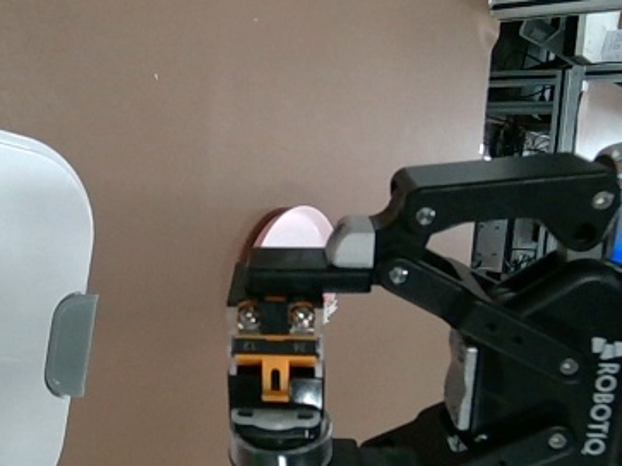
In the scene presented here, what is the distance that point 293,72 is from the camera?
803 millimetres

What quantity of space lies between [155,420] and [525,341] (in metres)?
0.536

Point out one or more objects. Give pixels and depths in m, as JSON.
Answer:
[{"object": "orange switch", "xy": [276, 398], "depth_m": 0.214}]

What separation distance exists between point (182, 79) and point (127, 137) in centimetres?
9.1

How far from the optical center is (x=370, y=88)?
3.133ft

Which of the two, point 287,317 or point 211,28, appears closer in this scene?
point 287,317

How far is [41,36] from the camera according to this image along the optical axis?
518 mm

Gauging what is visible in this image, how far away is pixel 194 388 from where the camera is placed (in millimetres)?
722

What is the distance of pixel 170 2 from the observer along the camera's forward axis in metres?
0.629

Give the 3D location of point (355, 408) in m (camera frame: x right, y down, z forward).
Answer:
(0.066, 0.267, 1.028)

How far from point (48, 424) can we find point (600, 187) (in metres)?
0.328

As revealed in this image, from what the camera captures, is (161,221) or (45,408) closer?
(45,408)

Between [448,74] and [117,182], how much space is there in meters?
0.721

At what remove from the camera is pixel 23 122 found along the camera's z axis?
1.682ft

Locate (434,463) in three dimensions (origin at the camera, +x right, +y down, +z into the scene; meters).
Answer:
(0.043, 0.082, 0.243)

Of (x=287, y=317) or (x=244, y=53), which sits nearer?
(x=287, y=317)

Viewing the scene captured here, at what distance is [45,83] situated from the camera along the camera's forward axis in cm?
52.6

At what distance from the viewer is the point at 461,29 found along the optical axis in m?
1.179
